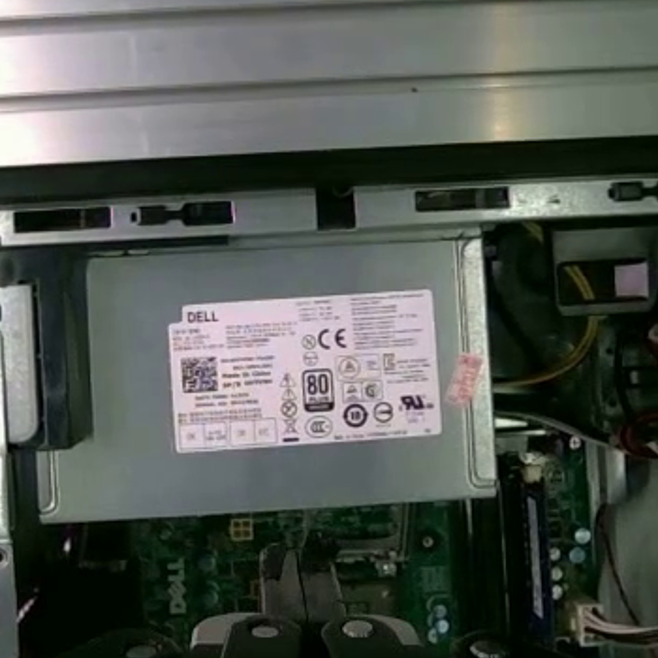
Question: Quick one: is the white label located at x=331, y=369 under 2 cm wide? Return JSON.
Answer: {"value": false}

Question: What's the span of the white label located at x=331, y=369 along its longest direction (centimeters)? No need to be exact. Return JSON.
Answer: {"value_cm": 8}

